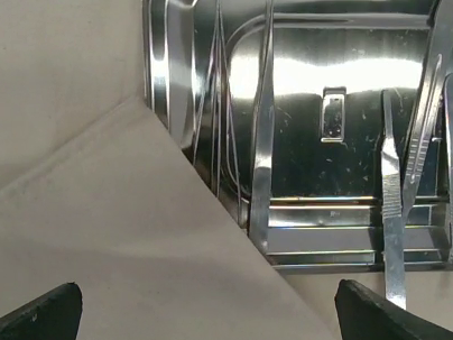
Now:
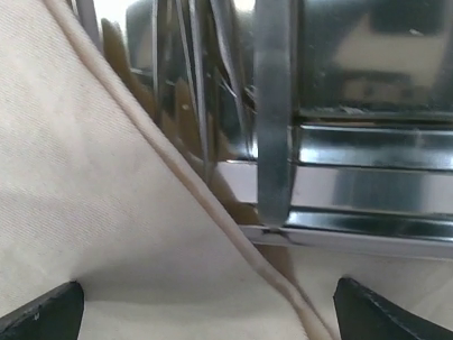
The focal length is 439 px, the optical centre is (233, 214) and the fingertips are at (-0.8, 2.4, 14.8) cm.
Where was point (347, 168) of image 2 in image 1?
[297, 228]
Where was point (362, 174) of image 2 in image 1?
[305, 231]
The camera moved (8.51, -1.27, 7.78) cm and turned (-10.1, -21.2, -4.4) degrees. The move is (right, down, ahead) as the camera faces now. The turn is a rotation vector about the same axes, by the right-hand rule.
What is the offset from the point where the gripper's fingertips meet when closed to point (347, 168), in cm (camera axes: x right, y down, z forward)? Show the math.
Same point in image 1: (297, 228)
Lens distortion: small
Without the rotation = (297, 228) rotated by (10.1, 21.2, 4.4) degrees = (485, 158)
Parallax in x = 485 - 347 = 138 px
Pixels from centre = 485 - 233 = 252 px
Depth = (focal length * move right - pixels from centre * move ahead) / parallax = (439 * 8.51 - 252 * 7.78) / 138 = (3735.89 - 1960.56) / 138 = 1775.33 / 138 = 12.9 cm
Right of the camera = (x - centre x) * depth / focal length = (347 - 233) * 12.9 / 439 = 3.3 cm
Down from the camera = (y - centre y) * depth / focal length = (168 - 214) * 12.9 / 439 = -1.4 cm
From the fingertips = (right, down, depth) - fingertips = (3.3, -1.4, 12.9) - (-0.8, 2.4, 14.8) = (4.1, -3.8, -1.9) cm
Is that point where the fingertips would close? no
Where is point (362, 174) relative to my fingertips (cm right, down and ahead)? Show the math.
Same point in image 1: (305, 231)
Lens distortion: small
Without the rotation = (305, 231) rotated by (10.1, 21.2, 4.4) degrees = (495, 162)
Parallax in x = 495 - 362 = 133 px
Pixels from centre = 495 - 233 = 262 px
Depth = (focal length * move right - pixels from centre * move ahead) / parallax = (439 * 8.51 - 262 * 7.78) / 133 = (3735.89 - 2038.36) / 133 = 1697.53 / 133 = 12.8 cm
Right of the camera = (x - centre x) * depth / focal length = (362 - 233) * 12.8 / 439 = 3.8 cm
Down from the camera = (y - centre y) * depth / focal length = (174 - 214) * 12.8 / 439 = -1.2 cm
From the fingertips = (right, down, depth) - fingertips = (3.8, -1.2, 12.8) - (-0.8, 2.4, 14.8) = (4.6, -3.6, -2.0) cm
Is that point where the fingertips would close? no
